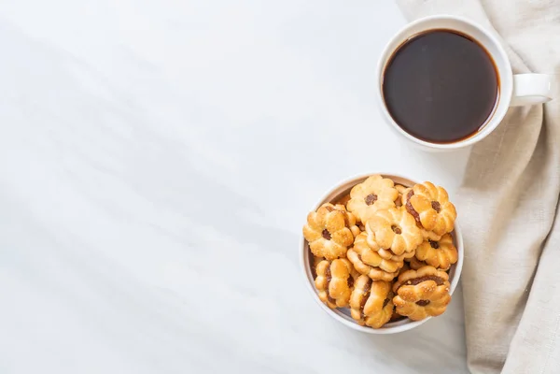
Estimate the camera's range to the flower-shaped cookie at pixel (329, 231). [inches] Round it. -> 28 inches
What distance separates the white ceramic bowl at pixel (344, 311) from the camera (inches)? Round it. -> 30 inches
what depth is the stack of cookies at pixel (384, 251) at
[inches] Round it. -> 27 inches
